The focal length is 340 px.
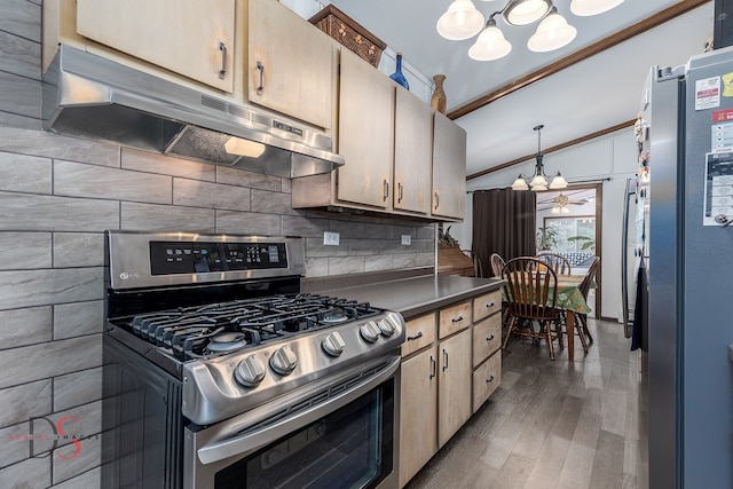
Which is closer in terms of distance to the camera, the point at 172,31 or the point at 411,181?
the point at 172,31

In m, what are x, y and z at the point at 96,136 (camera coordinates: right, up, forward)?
(-0.86, 0.34, 1.07)

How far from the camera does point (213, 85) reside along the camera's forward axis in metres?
1.12

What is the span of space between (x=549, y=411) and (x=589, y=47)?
9.56 ft

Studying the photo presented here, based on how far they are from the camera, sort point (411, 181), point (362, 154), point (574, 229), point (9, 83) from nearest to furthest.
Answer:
1. point (9, 83)
2. point (362, 154)
3. point (411, 181)
4. point (574, 229)

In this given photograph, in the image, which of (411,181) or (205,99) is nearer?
(205,99)

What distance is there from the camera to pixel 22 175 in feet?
3.16

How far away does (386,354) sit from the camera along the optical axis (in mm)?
1173

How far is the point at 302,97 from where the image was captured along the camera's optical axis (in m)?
1.42

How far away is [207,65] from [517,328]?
388cm

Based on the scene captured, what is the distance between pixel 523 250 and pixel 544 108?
268cm

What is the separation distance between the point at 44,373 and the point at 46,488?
337 mm

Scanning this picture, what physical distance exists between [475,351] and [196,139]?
1834 millimetres

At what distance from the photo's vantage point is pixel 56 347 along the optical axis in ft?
3.31

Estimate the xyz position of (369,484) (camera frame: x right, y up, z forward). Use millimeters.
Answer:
(10, -826, 1154)

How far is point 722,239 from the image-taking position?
0.92 m

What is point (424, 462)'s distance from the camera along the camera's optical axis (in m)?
1.59

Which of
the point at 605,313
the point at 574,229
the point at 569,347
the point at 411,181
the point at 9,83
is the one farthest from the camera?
the point at 574,229

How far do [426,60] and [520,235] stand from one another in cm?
408

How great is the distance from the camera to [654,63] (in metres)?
3.28

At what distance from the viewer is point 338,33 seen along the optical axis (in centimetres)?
166

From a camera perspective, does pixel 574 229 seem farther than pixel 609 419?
Yes

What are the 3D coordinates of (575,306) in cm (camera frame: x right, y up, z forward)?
(204, -60, 329)
